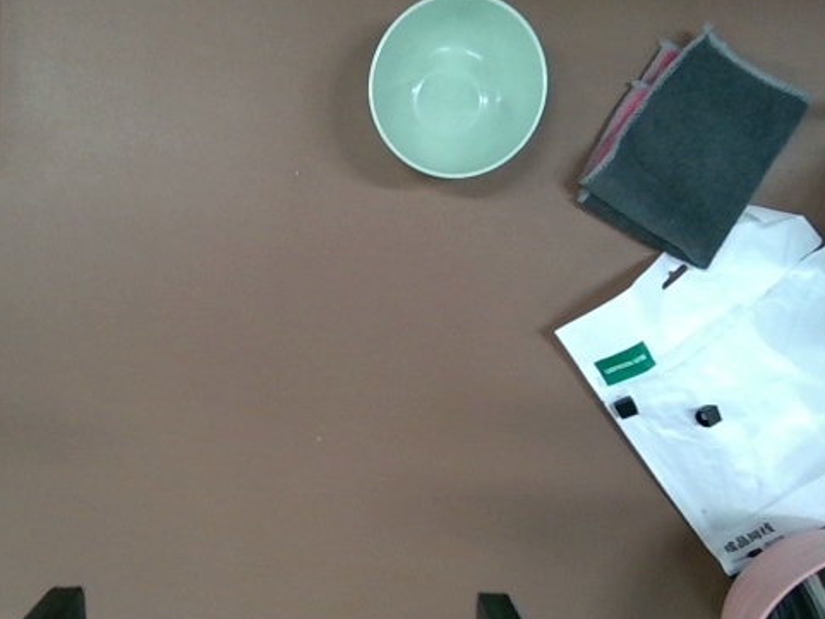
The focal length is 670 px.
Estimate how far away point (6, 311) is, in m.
0.548
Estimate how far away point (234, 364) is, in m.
0.548
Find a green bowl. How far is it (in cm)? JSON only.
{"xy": [457, 81], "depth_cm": 48.8}
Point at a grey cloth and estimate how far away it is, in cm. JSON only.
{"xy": [686, 165], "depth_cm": 48.8}
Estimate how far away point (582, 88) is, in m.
0.496
